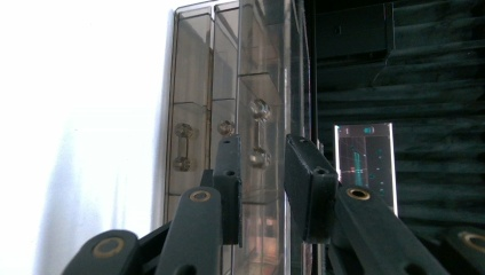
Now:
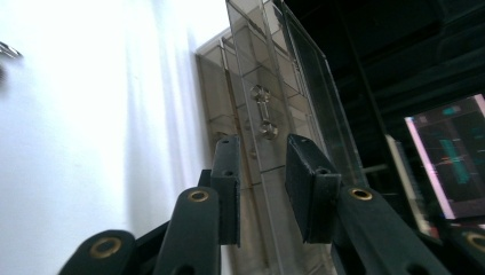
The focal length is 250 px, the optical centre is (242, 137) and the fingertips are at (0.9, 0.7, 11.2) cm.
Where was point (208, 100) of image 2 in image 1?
[177, 76]
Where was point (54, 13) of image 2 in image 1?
out of view
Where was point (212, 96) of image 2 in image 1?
[183, 74]
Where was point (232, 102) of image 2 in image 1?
[208, 91]
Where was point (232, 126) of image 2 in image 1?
[201, 117]
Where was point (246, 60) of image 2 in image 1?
[246, 55]
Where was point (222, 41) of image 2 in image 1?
[214, 11]
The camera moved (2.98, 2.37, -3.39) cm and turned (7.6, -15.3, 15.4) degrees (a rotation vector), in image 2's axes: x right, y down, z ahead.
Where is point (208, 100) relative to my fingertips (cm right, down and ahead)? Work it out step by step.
In image 1: (177, 76)
Lens distortion: small
Without the rotation = (177, 76) rotated by (-7.6, 15.3, -15.4) degrees = (236, 121)
Shift in x = 236 - 208 = 28 px
Pixels from centre = 236 - 242 = -6 px
Depth = (focal length × move right - pixels from centre × move ahead) / shift = (250 × 2.98 - (-6) × (-3.39)) / 28 = (745 - 20.34) / 28 = 724.66 / 28 = 25.9 cm
Right of the camera = (x - centre x) × depth / focal length = (208 - 242) × 25.9 / 250 = -3.5 cm
Down from the camera = (y - centre y) × depth / focal length = (100 - 137) × 25.9 / 250 = -3.8 cm
From the fingertips = (right, down, depth) - fingertips = (-3.5, -3.8, 25.9) - (0.9, 0.7, 11.2) = (-4.4, -4.5, 14.7) cm
Is that point where the fingertips would close? no
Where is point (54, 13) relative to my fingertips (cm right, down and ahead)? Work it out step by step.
In image 1: out of view, so can't triangulate
Depth ≈ 15.9 cm
Right of the camera ≈ -12.1 cm
Down from the camera ≈ -8.0 cm
From the fingertips = (right, down, depth) - fingertips = (-12.1, -8.0, 15.9) - (0.9, 0.7, 11.2) = (-13.0, -8.7, 4.7) cm
Is that point where the fingertips would close? no
